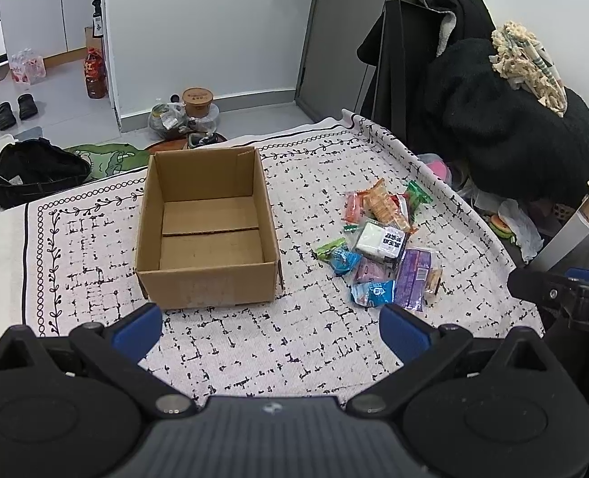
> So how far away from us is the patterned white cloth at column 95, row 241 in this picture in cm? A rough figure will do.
about 43 centimeters
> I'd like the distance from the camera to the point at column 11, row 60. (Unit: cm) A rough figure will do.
about 143 centimeters
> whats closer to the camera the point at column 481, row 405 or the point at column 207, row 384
the point at column 481, row 405
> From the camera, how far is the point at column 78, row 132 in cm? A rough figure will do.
about 127 centimeters
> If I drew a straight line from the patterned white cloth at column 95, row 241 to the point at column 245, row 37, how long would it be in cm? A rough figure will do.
about 125 centimeters
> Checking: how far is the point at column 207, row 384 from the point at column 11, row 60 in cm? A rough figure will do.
about 254 centimeters
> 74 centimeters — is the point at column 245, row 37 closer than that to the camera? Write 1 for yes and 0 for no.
0
